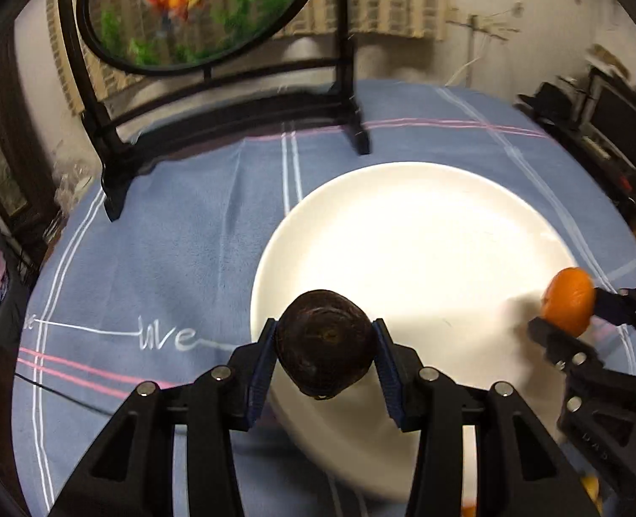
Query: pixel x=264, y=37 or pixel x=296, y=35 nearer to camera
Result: pixel x=264, y=37
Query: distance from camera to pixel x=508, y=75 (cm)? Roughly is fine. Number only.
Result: 71
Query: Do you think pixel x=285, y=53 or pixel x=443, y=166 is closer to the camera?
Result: pixel x=443, y=166
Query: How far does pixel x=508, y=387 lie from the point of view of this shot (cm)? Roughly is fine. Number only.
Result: 6
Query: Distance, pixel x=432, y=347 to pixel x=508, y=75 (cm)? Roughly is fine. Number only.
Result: 132
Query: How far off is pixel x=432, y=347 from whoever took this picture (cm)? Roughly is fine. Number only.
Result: 15
